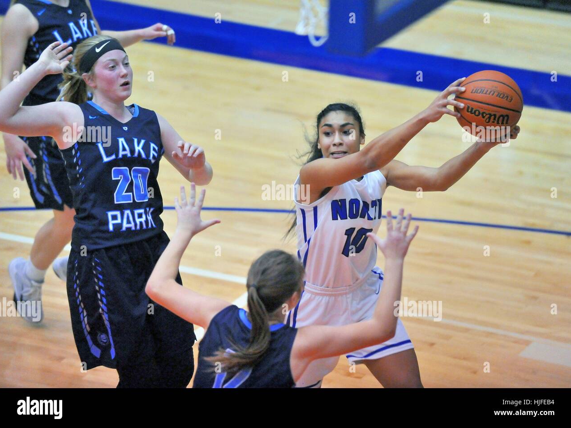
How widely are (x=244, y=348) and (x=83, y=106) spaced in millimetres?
2066

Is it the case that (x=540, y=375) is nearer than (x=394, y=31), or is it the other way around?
(x=540, y=375)

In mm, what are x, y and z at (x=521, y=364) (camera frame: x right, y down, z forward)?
(1313, 838, 9484)

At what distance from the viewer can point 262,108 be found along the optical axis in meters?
17.3

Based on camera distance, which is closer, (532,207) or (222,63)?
(532,207)

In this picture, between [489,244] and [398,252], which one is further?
[489,244]

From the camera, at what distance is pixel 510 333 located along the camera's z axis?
400 inches

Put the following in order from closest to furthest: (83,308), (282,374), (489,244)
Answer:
(282,374)
(83,308)
(489,244)

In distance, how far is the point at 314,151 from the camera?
311 inches

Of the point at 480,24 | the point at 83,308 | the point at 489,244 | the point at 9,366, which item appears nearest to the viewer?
the point at 83,308

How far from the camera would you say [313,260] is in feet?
25.1

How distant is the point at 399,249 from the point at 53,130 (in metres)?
2.12

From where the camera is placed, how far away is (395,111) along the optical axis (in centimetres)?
1723

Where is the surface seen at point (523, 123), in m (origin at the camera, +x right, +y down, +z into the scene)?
(2.38, -0.90, 17.03)

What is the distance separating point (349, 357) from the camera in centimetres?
749

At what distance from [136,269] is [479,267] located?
490 cm

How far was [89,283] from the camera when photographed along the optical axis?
23.6 feet

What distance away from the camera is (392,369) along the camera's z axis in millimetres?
7332

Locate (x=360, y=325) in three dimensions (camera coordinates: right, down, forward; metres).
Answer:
(0.24, 0.36, 5.50)

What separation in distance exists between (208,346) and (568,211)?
8.41 meters

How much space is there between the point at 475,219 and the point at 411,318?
289 centimetres

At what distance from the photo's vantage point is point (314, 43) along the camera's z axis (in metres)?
19.5

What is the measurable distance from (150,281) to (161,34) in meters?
3.99
